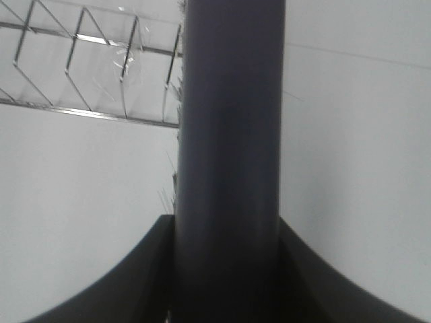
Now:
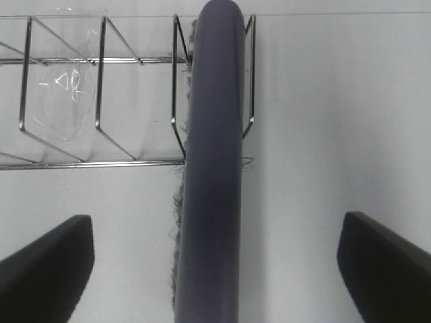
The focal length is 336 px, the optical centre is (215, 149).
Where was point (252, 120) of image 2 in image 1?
hidden
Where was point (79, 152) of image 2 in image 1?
[122, 111]
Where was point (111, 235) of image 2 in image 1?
[136, 173]
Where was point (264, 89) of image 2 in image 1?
hidden
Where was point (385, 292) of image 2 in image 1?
on the gripper
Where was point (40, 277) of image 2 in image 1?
on the gripper
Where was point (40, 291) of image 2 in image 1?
on the gripper
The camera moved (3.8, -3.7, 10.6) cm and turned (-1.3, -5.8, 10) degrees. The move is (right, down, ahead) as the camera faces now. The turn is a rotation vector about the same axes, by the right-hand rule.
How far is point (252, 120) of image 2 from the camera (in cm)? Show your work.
In image 1: hidden, so can't triangulate
Estimated depth ~ 27.4 cm
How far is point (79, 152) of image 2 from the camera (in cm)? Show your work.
In image 1: (122, 111)
Lens distortion: small
Without the rotation = (122, 111) rotated by (1.3, 5.8, -10) degrees = (152, 118)
Shift in x = 152 - 79 = 73 px
Pixels from centre = 152 - 215 = -63 px
Depth = (focal length * move right - pixels from centre * move ahead) / shift = (336 * 3.8 - (-63) * 10.6) / 73 = (1276.8 - (-667.8)) / 73 = 1944.6 / 73 = 26.6 cm
